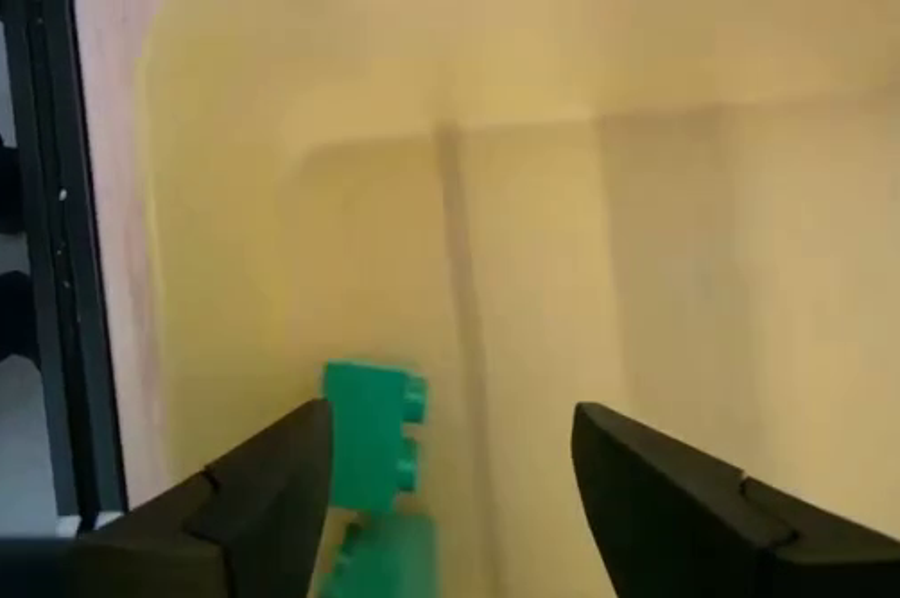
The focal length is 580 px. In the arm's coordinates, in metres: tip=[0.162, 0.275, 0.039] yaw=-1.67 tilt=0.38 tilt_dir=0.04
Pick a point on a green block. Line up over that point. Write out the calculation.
Green block: at (377, 396)
Going straight down, the gripper lands at: (450, 394)
Offset right in the image ≈ -0.017 m
Offset up in the image ≈ 0.002 m
Image right, in the arm's axes = (cos(yaw), sin(yaw)) = (cos(-1.67), sin(-1.67)) = (-0.099, -0.995)
Image up, in the arm's axes = (-sin(yaw), cos(yaw)) = (0.995, -0.099)
Move = offset right × image right + offset up × image up = -0.017 × (-0.099, -0.995) + 0.002 × (0.995, -0.099) = (0.004, 0.017) m
Goal = tip + move = (0.162, 0.275) + (0.004, 0.017) = (0.166, 0.292) m
Length of the move = √(0.004² + 0.017²) = 0.017 m
Lined up before moving (within 0.02 m)? 0.017 < 0.02, so yes
